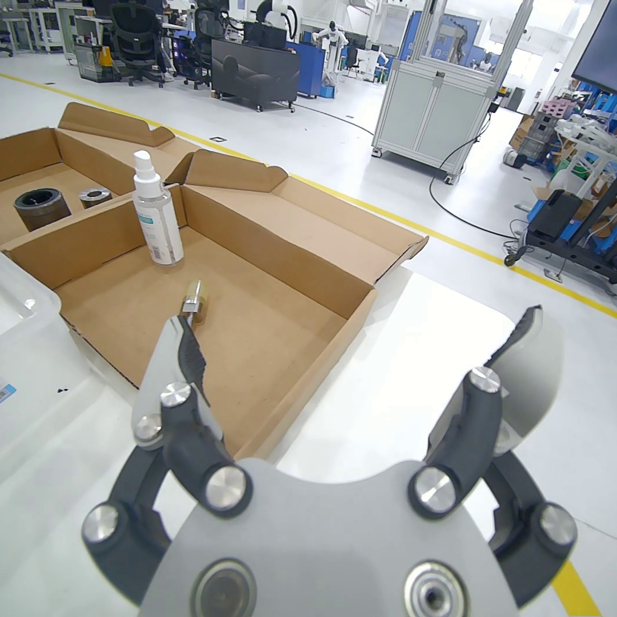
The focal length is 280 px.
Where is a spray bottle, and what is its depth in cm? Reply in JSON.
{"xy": [156, 217], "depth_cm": 32.7}
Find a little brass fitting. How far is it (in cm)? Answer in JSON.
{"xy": [193, 297], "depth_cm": 32.5}
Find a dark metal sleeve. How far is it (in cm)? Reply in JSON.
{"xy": [39, 208], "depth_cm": 31.0}
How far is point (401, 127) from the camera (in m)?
2.590
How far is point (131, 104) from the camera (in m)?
2.640
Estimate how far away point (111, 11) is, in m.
2.634
